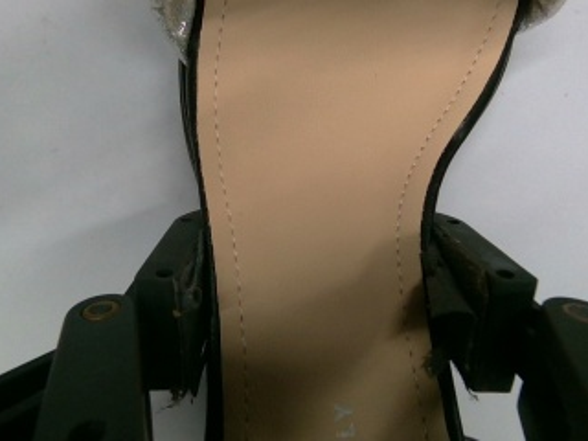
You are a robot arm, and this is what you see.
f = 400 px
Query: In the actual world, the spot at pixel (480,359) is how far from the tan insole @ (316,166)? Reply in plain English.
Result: About 0.047 m.
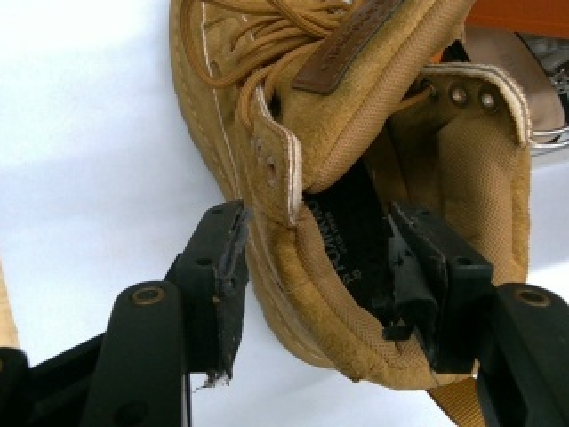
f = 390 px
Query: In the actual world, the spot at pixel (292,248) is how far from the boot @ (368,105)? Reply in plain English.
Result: About 0.046 m.
